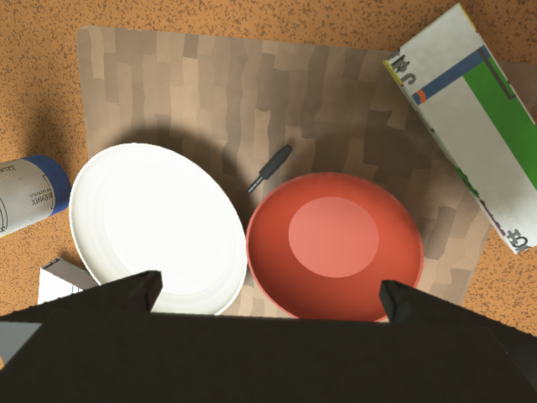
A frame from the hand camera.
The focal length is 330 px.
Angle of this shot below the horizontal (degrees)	65
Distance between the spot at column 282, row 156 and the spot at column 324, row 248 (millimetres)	62
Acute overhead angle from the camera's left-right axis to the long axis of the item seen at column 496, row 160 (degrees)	51
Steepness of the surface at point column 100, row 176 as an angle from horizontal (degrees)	37
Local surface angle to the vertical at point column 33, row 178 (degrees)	0
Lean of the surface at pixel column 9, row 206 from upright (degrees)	0
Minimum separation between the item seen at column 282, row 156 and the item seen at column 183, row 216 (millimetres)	13
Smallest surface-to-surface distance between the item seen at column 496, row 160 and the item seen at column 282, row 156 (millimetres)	63
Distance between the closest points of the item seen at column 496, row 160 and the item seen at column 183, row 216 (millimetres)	106
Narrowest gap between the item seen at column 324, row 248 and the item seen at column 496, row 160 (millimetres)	29
